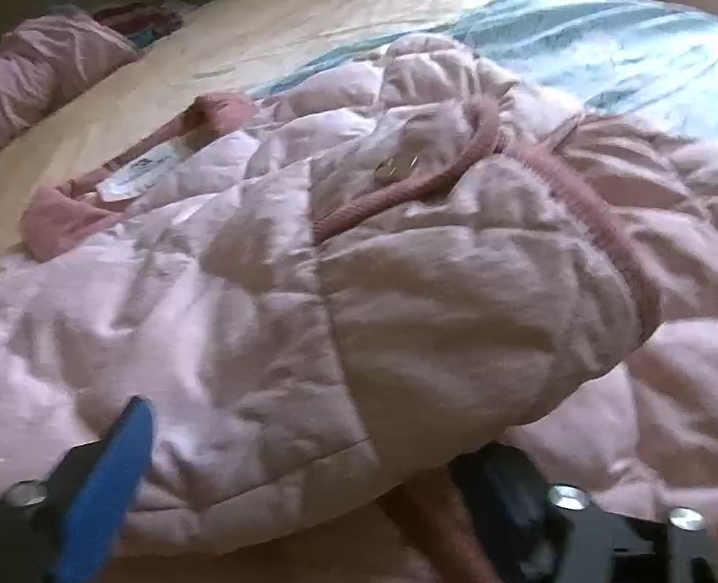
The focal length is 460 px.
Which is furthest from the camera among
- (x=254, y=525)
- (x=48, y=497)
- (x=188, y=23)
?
(x=188, y=23)

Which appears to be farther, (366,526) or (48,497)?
(366,526)

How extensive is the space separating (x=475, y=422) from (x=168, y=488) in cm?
8.0

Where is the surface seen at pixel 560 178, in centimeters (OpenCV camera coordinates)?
(5.3, -2.9, 10.9)

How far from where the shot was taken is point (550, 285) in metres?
0.090

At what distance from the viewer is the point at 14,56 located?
0.790 meters

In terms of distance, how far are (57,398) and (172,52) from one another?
979 mm

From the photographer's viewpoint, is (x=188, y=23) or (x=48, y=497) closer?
(x=48, y=497)

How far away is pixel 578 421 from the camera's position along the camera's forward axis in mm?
130

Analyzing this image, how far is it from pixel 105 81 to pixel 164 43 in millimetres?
198

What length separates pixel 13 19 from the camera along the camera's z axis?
1.085 m

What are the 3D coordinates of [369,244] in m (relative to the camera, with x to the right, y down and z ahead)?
(0.003, -0.012, 0.116)

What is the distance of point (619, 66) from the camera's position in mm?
339

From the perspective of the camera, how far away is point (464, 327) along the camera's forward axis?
0.096 m

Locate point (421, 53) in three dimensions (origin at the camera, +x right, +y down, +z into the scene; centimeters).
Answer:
(5.1, -17.6, 30.7)

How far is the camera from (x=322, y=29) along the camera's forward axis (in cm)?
63.9

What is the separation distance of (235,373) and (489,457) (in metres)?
0.071

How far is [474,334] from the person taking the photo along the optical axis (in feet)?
0.310

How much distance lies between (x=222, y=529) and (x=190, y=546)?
0.044 feet

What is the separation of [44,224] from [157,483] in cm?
28.9

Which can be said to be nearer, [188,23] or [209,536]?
[209,536]

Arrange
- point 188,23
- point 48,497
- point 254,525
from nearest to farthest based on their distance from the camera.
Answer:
point 48,497 < point 254,525 < point 188,23

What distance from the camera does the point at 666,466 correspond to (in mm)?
110
